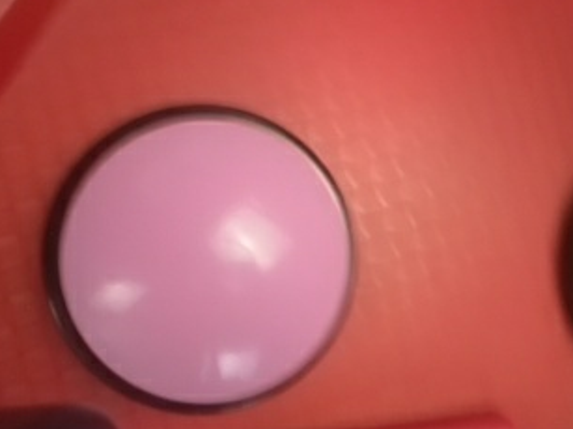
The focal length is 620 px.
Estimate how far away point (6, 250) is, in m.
0.165
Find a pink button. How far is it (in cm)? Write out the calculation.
Location: (200, 256)
Edge pixels: (97, 152), (309, 363)
Size in pixels = sqrt((309 - 97)^2 + (363 - 152)^2) = 299 px
True size: about 7.3 cm
Depth = focal length * true size / size in pixels = 620 * 7.3 / 299 = 15.1 cm
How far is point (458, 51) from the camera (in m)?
0.211
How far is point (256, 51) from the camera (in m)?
0.189
